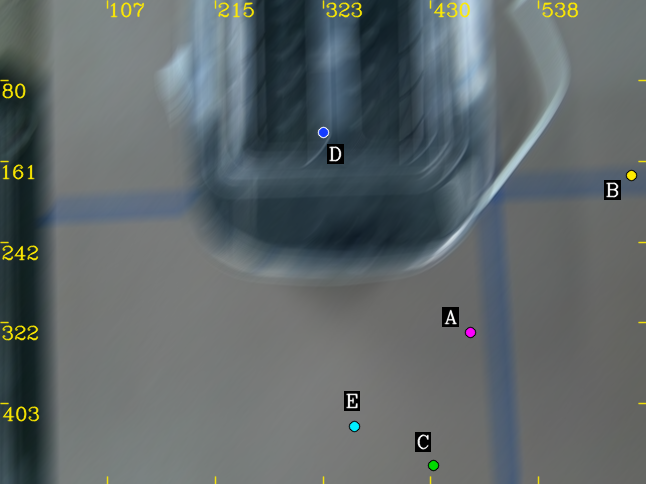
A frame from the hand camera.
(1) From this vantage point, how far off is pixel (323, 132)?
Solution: Maybe 233mm.
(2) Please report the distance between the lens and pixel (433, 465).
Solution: About 401mm from the camera.
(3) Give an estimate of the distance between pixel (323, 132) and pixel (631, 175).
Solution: Around 319mm, point to point.
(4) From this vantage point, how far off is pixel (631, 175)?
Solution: 406mm from the camera.
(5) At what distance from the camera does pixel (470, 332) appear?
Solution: 405mm, roughly.
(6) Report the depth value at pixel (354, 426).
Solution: I'd estimate 406mm.
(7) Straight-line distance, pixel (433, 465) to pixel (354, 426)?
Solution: I'd say 75mm.
